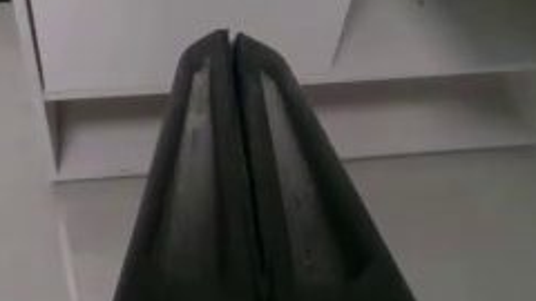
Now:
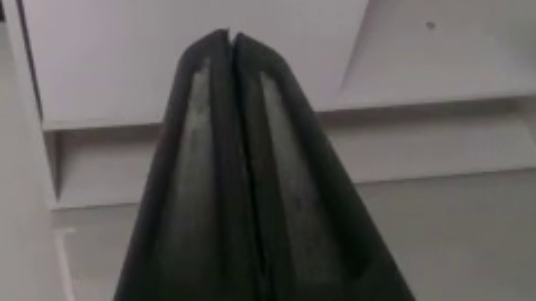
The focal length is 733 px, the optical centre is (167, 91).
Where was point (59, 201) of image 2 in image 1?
[59, 173]
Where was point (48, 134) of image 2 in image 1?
[49, 105]
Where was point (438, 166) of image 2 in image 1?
[429, 141]
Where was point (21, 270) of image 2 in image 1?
[23, 240]
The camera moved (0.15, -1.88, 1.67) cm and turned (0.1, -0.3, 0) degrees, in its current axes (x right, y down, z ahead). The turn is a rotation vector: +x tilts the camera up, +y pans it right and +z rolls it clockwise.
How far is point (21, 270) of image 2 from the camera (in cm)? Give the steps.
Same point in image 1: (23, 240)
Lens distortion: small
Without the rotation = (23, 240) rotated by (-0.1, 0.3, 0) degrees = (27, 241)
Parallax in y = 241 - 270 = -29 px
Pixels from centre = 241 - 91 = 150 px
Depth = (focal length × move down - pixels from centre × move ahead) / parallax = (733 × (-1.88) - 150 × 1.67) / (-29) = (-1378.04 - 250.5) / (-29) = -1628.54 / (-29) = 56.2 cm
